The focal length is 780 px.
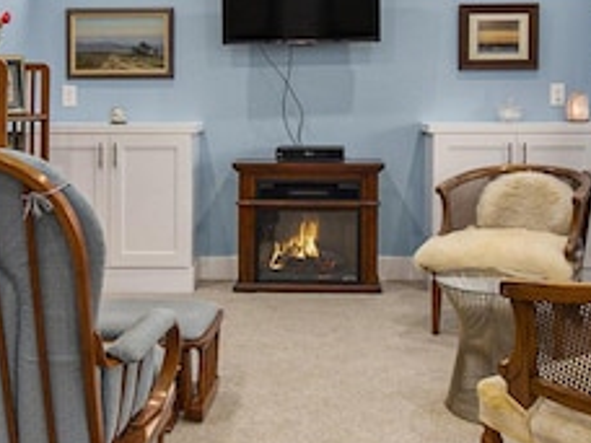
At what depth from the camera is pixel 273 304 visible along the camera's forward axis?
4502mm

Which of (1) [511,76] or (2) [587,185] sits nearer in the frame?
(2) [587,185]

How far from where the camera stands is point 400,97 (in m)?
4.96

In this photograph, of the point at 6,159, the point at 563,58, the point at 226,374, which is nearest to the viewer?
the point at 6,159

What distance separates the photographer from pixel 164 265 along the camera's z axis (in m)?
4.68

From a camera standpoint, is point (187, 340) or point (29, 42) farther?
point (29, 42)

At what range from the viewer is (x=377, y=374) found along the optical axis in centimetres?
340

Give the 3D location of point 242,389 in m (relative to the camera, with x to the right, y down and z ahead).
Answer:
(-0.21, 0.65, 3.22)

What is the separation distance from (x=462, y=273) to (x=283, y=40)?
2.08 m

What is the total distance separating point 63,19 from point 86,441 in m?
3.86

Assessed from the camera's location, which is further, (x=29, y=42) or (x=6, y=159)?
(x=29, y=42)

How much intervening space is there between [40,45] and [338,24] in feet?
6.37

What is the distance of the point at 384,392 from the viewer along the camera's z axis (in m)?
3.20

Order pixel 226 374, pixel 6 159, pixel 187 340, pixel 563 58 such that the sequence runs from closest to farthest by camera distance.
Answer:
pixel 6 159, pixel 187 340, pixel 226 374, pixel 563 58

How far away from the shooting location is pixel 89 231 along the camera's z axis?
1521mm

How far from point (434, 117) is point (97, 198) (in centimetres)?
215

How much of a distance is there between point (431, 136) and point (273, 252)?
1201 millimetres

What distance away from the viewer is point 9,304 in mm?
1561

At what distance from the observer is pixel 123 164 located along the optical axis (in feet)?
15.1

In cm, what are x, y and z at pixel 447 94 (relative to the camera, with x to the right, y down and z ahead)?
(97, -83, 495)

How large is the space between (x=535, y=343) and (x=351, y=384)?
1.45 metres

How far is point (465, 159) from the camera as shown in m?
4.67

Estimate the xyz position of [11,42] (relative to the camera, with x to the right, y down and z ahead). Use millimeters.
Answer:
(-1761, -1120, 4748)
